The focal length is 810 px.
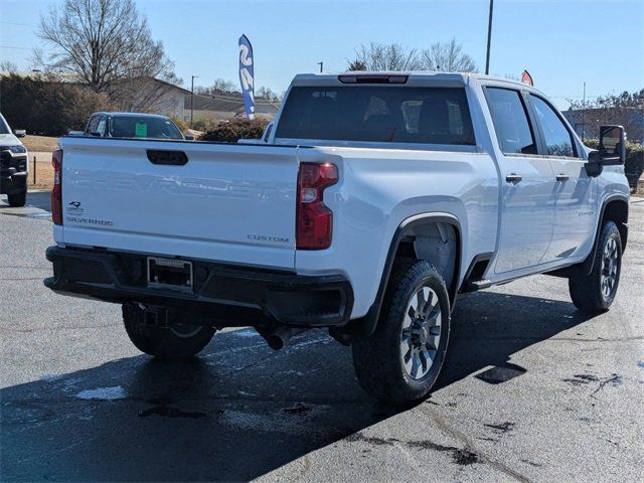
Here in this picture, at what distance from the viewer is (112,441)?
4.37 m

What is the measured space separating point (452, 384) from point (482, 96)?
2129 mm

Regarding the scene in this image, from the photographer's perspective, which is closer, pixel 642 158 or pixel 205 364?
pixel 205 364

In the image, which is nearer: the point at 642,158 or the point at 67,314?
the point at 67,314

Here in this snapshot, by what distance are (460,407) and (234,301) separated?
170cm

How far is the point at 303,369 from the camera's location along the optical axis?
229 inches

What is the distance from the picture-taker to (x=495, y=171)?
5680mm

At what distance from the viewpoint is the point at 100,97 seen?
51.2 meters

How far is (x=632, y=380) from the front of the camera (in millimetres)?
5758

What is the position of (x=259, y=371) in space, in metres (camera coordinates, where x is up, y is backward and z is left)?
(-0.92, -5.73, 0.44)

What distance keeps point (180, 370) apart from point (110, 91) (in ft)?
171

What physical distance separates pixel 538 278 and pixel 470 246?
4.87m

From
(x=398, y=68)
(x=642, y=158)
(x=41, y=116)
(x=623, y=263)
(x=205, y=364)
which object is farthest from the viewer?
(x=41, y=116)

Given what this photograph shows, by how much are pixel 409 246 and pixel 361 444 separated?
57.6 inches

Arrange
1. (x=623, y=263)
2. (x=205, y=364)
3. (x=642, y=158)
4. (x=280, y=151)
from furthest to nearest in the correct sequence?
(x=642, y=158)
(x=623, y=263)
(x=205, y=364)
(x=280, y=151)

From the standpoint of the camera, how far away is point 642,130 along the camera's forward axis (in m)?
42.0

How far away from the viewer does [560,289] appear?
9.25 m

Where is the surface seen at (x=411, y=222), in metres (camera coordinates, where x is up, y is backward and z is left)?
(0.11, -4.74, -0.52)

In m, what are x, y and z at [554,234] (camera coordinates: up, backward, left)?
(0.05, -6.64, -1.91)

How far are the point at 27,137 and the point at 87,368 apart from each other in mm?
44553

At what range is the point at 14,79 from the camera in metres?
53.9

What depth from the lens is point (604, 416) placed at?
5.02 m
